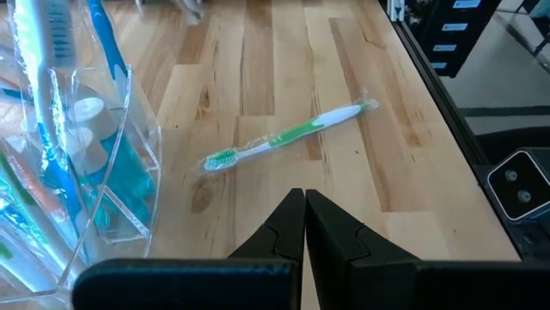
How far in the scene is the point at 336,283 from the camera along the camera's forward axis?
0.067 meters

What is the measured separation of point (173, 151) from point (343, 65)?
0.239 metres

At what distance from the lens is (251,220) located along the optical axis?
9.25 inches

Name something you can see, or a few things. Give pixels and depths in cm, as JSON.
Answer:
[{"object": "loose green-and-white wrapped toothbrush", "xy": [288, 137], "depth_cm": 28.5}]

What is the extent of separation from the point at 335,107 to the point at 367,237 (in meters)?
0.264

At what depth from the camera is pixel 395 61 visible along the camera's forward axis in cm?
36.7

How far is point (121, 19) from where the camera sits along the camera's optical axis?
454 mm

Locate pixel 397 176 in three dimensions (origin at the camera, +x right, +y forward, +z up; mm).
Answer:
(112, 258, -18)

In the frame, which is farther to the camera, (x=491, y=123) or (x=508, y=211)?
(x=491, y=123)

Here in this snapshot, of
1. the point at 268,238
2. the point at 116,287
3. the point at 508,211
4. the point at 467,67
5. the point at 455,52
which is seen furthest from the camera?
the point at 467,67

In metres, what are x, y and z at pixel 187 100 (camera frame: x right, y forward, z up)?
(-0.106, 0.329, 0.068)

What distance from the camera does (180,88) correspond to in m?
0.343

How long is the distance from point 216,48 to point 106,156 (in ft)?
0.839

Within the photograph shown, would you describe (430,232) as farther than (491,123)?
No

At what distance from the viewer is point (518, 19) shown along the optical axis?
6.758ft

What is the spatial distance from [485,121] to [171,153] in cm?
172.1

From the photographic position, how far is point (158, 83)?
1.146 feet

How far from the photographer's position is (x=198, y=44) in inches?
15.88
